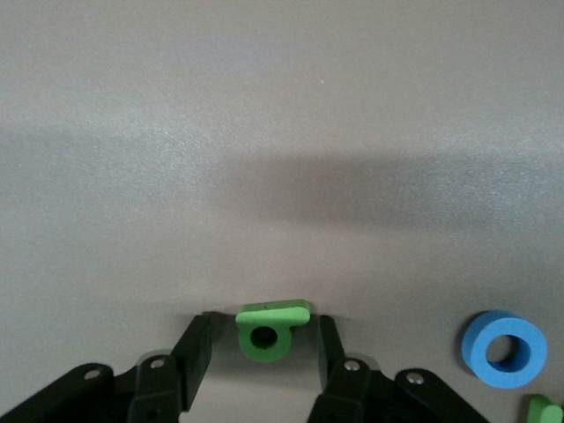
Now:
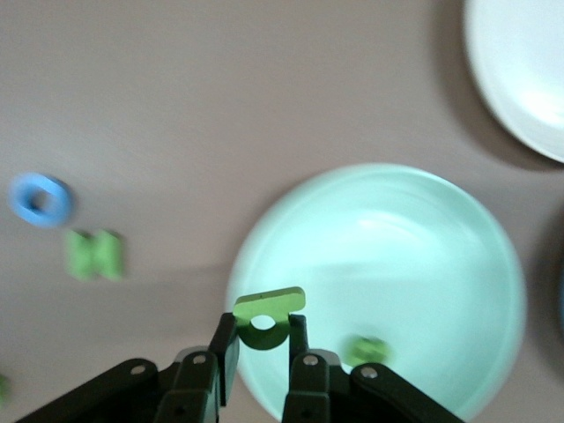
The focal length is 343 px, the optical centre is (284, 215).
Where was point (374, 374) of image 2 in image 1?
on the gripper
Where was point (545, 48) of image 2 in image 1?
out of view
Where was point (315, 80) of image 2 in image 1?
out of view
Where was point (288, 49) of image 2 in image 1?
out of view
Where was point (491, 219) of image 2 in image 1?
out of view
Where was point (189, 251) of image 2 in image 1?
out of view
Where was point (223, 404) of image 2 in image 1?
on the gripper
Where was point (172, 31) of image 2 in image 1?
out of view
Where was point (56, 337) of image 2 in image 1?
out of view
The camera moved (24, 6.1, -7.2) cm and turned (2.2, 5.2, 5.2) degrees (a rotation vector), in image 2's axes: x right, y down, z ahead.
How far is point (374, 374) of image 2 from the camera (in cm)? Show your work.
Same point in image 1: it moves with the camera, so can't triangulate
Estimated depth ≈ 10.8 cm
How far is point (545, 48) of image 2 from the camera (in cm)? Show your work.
Same point in image 1: out of view, so can't triangulate
Estimated depth ≈ 24.1 cm
